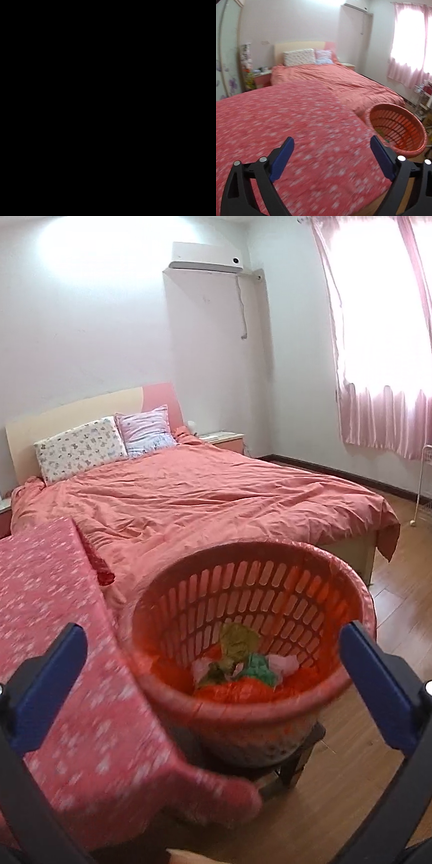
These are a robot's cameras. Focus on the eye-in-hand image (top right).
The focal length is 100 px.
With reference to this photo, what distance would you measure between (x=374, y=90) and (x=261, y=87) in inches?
81.68

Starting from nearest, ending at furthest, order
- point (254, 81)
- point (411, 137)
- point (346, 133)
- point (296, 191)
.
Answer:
point (296, 191)
point (346, 133)
point (411, 137)
point (254, 81)

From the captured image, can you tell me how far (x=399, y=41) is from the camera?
5.344ft

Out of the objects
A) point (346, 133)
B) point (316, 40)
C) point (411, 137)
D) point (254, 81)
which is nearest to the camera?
point (346, 133)

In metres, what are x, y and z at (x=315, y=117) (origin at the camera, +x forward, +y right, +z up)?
(0.320, -0.026, -0.029)

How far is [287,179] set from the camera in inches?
6.19

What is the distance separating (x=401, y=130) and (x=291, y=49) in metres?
2.391

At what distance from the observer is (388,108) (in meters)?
0.429

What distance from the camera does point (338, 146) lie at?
0.766 feet

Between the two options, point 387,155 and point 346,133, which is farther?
point 346,133

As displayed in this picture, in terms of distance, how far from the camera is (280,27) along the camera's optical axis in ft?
5.438

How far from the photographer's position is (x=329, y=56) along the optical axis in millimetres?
2321

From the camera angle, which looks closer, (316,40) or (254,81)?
(254,81)

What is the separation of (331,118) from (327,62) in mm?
2213

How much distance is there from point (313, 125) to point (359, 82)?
1.307 meters

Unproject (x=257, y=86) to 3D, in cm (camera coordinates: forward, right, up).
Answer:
(183.6, -140.0, 45.2)

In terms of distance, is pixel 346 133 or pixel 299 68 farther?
pixel 299 68

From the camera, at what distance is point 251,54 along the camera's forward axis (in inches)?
66.79

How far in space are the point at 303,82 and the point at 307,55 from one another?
1.824 metres

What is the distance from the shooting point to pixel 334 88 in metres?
1.149

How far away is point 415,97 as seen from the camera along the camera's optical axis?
1646 millimetres

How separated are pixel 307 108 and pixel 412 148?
465 millimetres

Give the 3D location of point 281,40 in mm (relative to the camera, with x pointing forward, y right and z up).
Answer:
(1854, -989, 1492)
